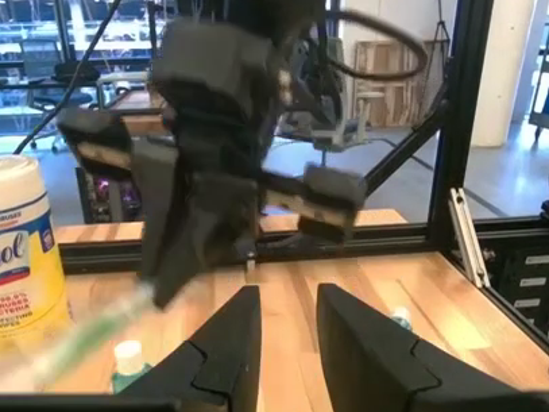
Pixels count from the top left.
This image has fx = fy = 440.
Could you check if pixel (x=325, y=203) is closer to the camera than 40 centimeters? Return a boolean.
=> true
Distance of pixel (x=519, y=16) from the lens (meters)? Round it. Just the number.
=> 3.77
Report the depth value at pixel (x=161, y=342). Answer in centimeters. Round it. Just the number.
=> 50
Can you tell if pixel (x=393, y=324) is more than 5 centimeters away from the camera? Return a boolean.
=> true
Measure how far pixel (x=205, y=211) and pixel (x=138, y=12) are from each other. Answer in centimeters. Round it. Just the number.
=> 390
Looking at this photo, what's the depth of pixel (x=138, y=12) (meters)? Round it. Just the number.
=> 3.61
